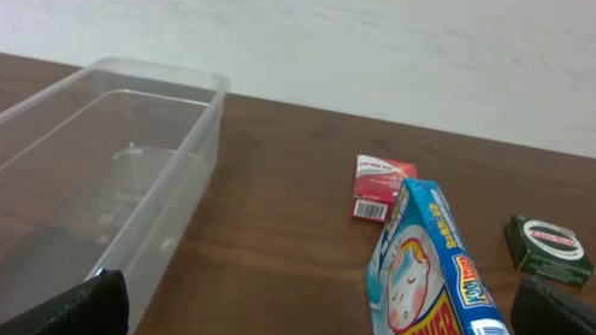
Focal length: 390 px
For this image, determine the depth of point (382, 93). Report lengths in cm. 58.9 cm
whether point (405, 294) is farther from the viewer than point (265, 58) no
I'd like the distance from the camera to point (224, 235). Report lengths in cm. 35.2 cm
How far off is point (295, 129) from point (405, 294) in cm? 33.4 cm
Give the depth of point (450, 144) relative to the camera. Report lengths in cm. 58.0 cm
